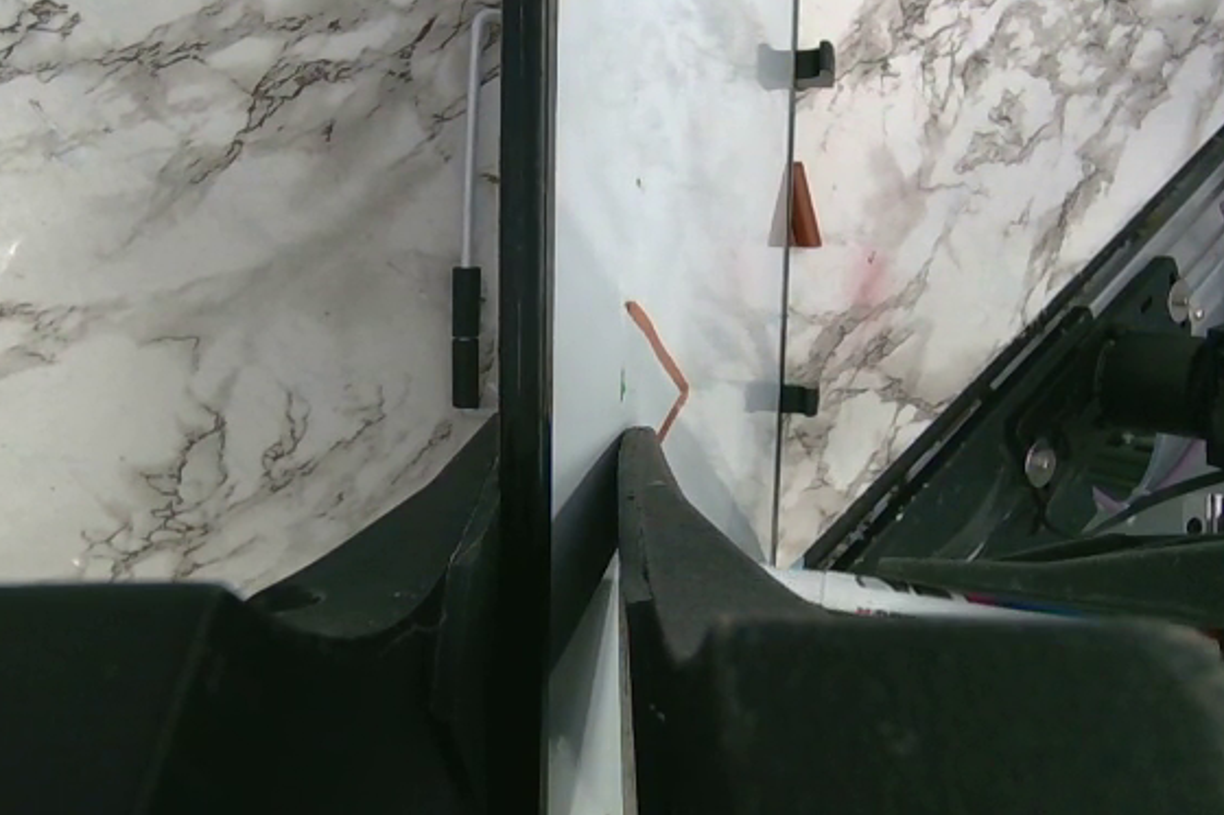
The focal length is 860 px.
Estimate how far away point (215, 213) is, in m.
0.28
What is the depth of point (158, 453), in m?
0.28
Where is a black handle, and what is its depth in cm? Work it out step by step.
Position in the image: (464, 276)
Edge pixels: (466, 267), (466, 407)
Size in pixels = 407 - 267 = 140 px
True size ~ 5.3 cm
Distance = focal length * true size / size in pixels = 860 * 5.3 / 140 = 32.6 cm
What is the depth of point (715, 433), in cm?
22.4
